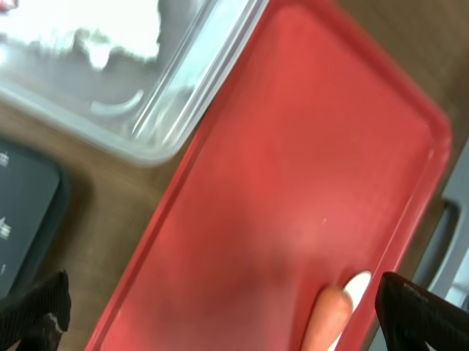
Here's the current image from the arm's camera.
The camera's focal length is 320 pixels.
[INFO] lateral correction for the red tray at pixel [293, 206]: Right
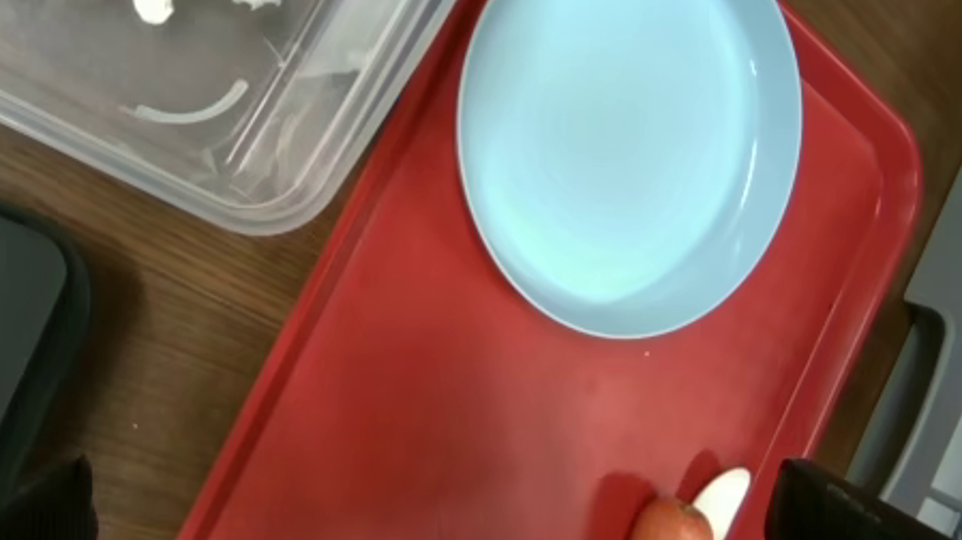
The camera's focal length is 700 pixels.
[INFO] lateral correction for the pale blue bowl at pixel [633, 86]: Right
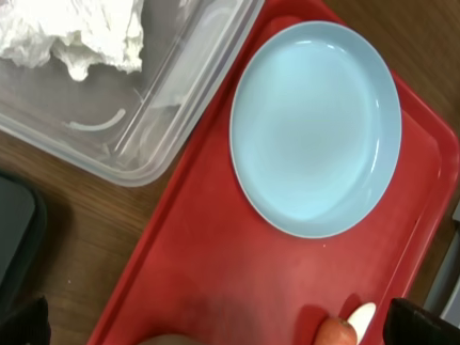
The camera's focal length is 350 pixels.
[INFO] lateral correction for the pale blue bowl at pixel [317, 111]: Right
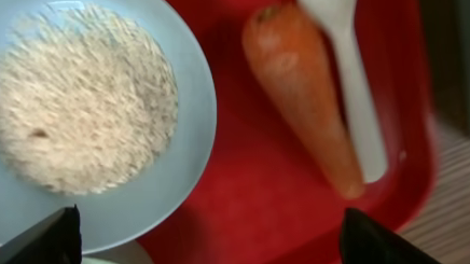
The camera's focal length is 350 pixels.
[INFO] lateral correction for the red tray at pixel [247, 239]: Right
